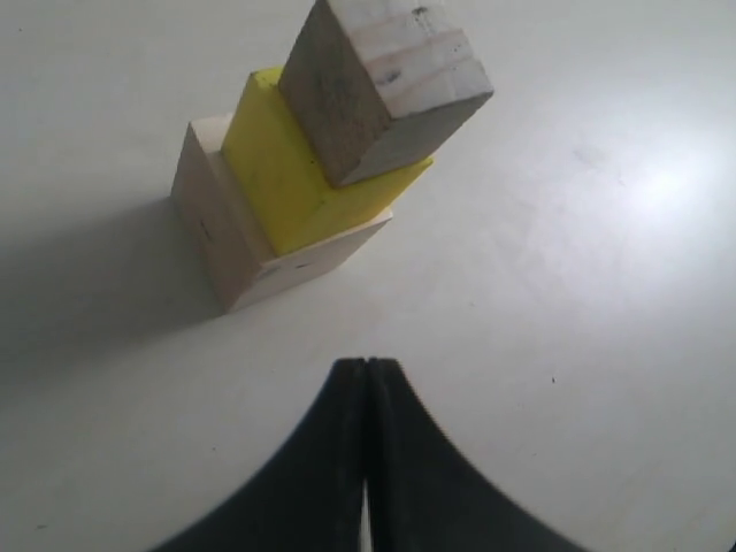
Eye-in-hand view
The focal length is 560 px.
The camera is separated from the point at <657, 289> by forty-eight centimetres.
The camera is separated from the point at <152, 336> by thirty centimetres.
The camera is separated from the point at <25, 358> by twenty-eight centimetres.
